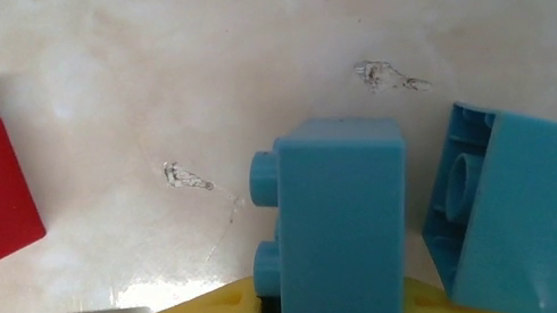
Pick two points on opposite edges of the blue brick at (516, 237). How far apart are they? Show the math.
Real span ≈ 3.1 cm
Opposite edges: (501, 312), (542, 120)
Span in the image = √((542 - 501)² + (312 - 120)²) = 196 px
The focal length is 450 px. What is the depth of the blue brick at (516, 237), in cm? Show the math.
Depth = focal length × real span / span in the image = 450 × 3.1 / 196 = 7.1 cm
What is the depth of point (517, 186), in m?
0.069
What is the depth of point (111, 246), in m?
0.109
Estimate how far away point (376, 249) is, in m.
0.069
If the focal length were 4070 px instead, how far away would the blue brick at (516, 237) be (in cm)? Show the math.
Depth = focal length × real span / span in the image = 4070 × 3.1 / 196 = 64.4 cm
